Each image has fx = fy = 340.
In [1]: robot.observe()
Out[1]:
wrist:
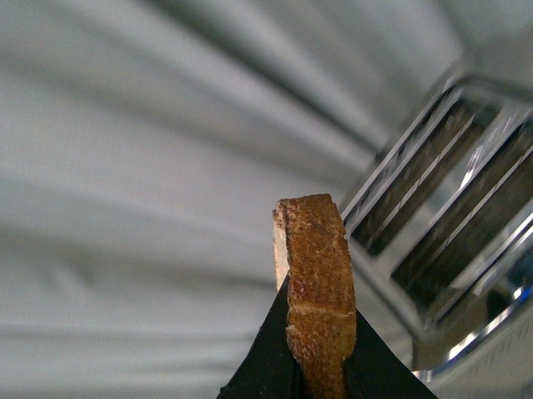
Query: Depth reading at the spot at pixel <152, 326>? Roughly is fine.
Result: 41 cm
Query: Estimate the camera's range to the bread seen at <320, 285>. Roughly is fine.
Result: 7 cm
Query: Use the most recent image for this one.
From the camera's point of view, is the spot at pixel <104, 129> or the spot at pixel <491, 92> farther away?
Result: The spot at pixel <104, 129>
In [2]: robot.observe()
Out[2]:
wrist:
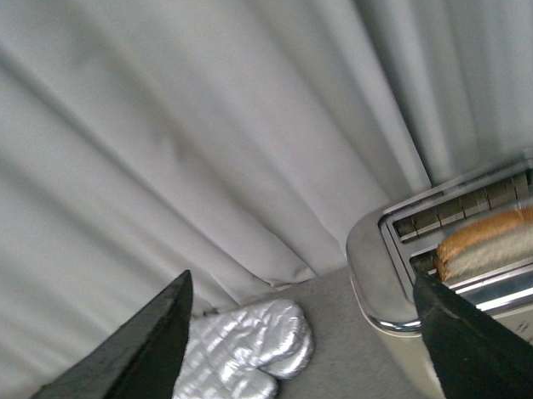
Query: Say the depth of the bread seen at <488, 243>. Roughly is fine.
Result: 27 cm
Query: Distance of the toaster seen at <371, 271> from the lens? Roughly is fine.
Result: 33 cm
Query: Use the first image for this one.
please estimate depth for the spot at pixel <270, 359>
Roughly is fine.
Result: 6 cm
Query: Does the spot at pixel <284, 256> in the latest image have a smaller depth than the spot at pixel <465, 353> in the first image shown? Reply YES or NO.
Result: NO
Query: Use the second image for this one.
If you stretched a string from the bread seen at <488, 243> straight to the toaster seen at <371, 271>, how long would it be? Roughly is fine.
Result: 10 cm
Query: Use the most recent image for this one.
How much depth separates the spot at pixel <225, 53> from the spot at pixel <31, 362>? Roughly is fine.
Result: 39 cm
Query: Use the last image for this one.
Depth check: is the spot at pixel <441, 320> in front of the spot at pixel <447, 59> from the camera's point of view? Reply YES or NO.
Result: YES
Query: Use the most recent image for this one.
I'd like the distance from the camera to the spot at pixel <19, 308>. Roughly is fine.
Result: 65 cm
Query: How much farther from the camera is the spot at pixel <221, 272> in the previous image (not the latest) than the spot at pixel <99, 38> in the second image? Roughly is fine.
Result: 9 cm
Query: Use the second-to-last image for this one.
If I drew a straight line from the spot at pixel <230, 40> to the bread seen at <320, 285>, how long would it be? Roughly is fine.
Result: 30 cm
